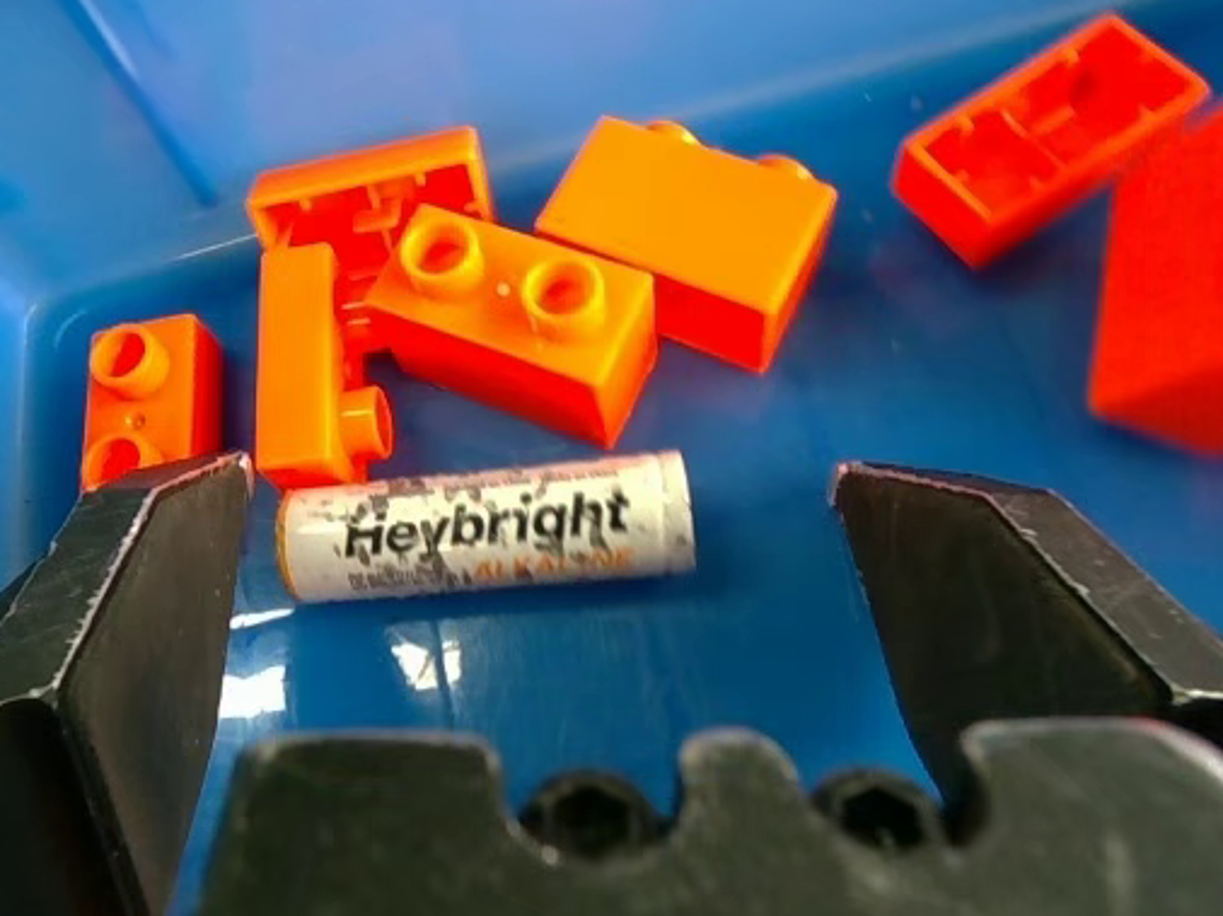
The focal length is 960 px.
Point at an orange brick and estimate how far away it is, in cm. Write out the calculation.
Position in the image: (506, 317)
Edge pixels: (380, 277), (651, 367)
Size in the image = √((651 - 380)² + (367 - 277)²) = 286 px
Actual size ≈ 3.9 cm
Distance = focal length · actual size / size in the image = 960 · 3.9 / 286 = 13.1 cm
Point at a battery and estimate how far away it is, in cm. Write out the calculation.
Position in the image: (615, 516)
Edge pixels: (276, 552), (690, 510)
Size in the image = √((690 - 276)² + (552 - 510)²) = 416 px
Actual size ≈ 5.4 cm
Distance = focal length · actual size / size in the image = 960 · 5.4 / 416 = 12.5 cm
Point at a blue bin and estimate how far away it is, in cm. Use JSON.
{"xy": [8, 105], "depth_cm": 12.8}
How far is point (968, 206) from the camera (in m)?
0.125
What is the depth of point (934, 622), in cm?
8.5
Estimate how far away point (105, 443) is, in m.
0.130
